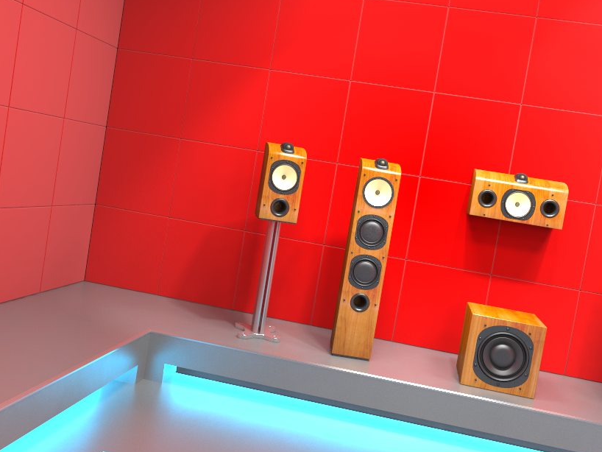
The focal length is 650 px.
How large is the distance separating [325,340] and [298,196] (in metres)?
0.86

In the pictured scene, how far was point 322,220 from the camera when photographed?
13.0 feet

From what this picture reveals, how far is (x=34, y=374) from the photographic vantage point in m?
2.51

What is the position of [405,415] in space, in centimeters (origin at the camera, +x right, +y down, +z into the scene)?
(53, 96, 333)

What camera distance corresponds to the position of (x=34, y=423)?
2.39 meters

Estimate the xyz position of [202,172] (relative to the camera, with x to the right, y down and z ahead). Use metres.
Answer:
(-0.62, -0.33, 4.07)

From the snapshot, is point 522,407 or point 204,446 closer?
point 204,446

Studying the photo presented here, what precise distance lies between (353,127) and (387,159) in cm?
28

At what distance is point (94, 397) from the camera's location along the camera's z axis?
3.02 meters

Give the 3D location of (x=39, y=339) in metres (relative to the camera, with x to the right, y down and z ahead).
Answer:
(-1.16, 0.50, 2.94)

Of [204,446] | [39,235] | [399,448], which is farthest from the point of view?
[39,235]

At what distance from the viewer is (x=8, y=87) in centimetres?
316

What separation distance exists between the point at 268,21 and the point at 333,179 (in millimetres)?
1041

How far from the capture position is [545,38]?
3.66 metres

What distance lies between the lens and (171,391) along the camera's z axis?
128 inches

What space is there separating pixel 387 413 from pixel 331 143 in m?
1.58

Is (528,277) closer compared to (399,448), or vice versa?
(399,448)

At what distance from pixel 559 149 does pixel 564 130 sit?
11 centimetres

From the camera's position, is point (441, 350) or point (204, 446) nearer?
point (204, 446)

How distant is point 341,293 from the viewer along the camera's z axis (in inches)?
133

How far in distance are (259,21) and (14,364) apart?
2.41 metres

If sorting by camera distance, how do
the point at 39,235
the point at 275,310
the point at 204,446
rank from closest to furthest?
the point at 204,446 < the point at 39,235 < the point at 275,310

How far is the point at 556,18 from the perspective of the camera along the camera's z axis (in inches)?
144
